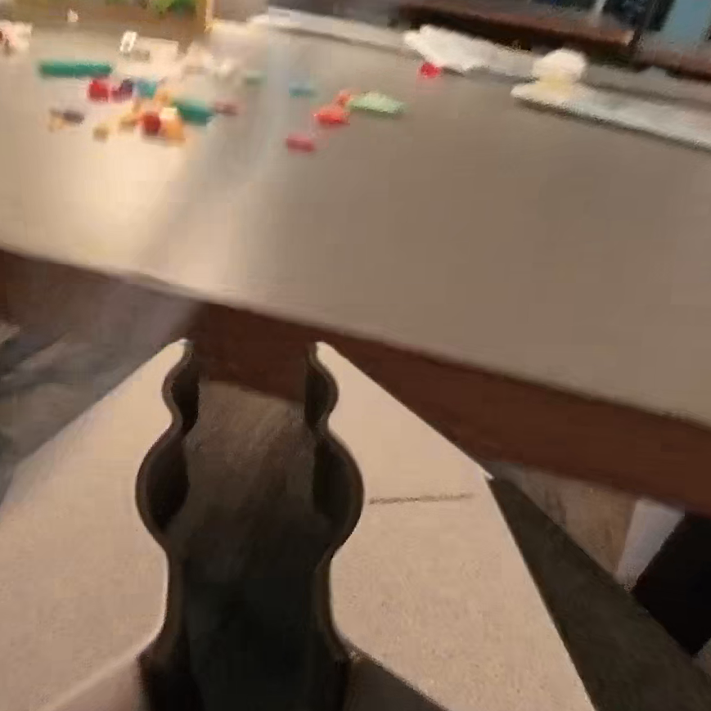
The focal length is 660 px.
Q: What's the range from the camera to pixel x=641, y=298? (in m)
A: 0.273 metres
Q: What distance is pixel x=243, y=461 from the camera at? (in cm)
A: 130.8 centimetres
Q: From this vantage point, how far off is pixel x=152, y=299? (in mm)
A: 211 millimetres
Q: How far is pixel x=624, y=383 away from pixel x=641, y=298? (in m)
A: 0.072 metres
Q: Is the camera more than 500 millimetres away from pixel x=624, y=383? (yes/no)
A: no
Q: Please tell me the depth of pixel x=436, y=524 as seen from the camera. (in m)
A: 0.088 metres
